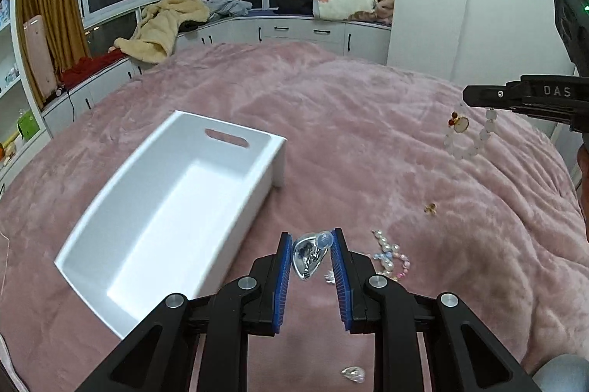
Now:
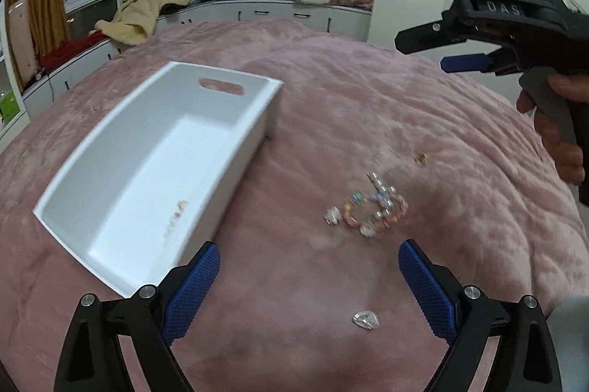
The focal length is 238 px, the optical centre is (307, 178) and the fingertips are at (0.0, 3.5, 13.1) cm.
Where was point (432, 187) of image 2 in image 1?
[438, 242]
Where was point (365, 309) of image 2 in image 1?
[353, 365]
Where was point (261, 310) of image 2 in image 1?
[257, 359]
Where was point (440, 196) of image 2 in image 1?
[445, 252]
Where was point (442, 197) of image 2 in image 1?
[448, 253]
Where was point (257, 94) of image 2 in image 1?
[261, 150]
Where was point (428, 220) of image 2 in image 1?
[429, 279]
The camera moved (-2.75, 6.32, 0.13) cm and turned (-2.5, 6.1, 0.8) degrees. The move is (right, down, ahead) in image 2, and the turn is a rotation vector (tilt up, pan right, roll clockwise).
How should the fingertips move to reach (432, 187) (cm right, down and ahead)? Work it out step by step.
In image 1: (438, 242)
Lens distortion: too large to triangulate
Estimated depth ≈ 31.9 cm
Right of the camera ≈ 18.5 cm
Down from the camera ≈ 1.3 cm
From the fingertips = (right, down, depth) - fingertips = (18.5, 1.3, 31.9) - (0.0, 3.5, 13.1) = (18.5, -2.2, 18.8) cm
Between the fingers? no
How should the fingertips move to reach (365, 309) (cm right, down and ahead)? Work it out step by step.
In image 1: (353, 365)
Lens distortion: too large to triangulate
Estimated depth ≈ 21.3 cm
Right of the camera ≈ 5.9 cm
Down from the camera ≈ 13.5 cm
From the fingertips = (right, down, depth) - fingertips = (5.9, 13.5, 21.3) - (0.0, 3.5, 13.1) = (5.9, 10.0, 8.2) cm
Between the fingers? no
